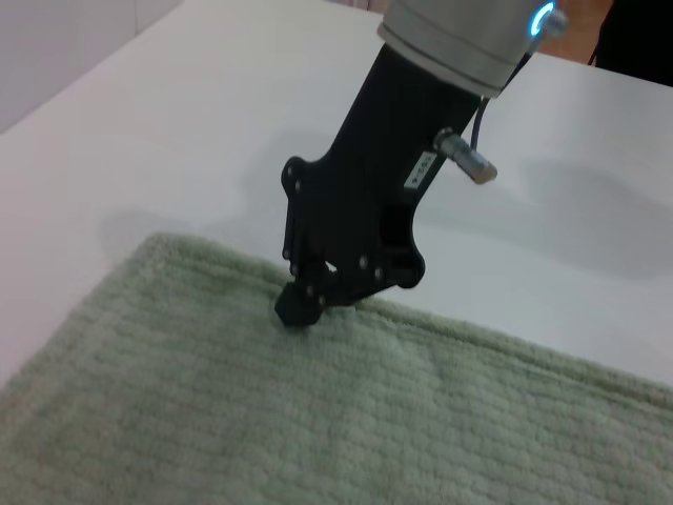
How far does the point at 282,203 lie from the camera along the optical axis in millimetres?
415

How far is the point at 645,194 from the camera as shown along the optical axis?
47.6cm

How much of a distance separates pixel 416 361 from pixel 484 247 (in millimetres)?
118

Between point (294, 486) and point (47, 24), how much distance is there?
0.357 m

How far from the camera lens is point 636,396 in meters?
0.315

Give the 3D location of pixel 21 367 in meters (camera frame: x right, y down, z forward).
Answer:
(-0.140, 0.051, 0.294)

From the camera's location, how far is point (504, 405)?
1.004 feet

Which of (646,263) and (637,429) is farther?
(646,263)

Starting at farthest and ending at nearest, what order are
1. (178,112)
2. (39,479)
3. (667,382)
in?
(178,112) > (667,382) > (39,479)

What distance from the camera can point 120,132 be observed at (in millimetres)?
452

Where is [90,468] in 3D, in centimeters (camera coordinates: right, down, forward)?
(-9.6, 8.6, 26.1)

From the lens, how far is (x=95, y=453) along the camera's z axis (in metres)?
0.266

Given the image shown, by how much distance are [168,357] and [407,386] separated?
0.115 metres

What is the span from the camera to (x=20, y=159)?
1.361ft

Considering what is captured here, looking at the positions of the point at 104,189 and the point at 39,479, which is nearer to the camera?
the point at 39,479

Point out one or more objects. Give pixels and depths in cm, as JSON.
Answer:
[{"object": "towel", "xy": [317, 422], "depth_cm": 28.8}]

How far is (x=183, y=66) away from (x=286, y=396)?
0.339 metres

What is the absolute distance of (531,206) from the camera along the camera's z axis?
446 millimetres
